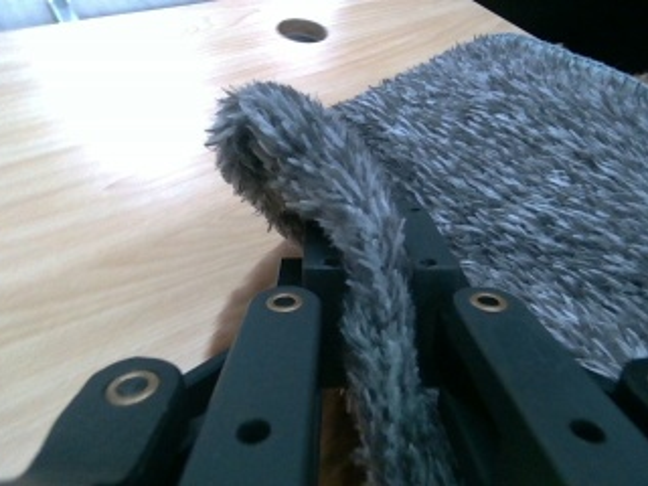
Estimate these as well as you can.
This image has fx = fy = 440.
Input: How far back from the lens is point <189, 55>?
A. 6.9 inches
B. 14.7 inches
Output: B
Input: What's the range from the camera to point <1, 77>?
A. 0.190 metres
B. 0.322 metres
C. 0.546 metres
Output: B
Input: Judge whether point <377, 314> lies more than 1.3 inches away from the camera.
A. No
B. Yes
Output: B
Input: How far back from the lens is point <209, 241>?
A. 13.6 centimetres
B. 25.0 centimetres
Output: B
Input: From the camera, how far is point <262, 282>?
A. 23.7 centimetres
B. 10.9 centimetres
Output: A
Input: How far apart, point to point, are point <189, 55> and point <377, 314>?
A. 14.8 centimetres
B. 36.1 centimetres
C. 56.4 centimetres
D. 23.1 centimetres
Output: B
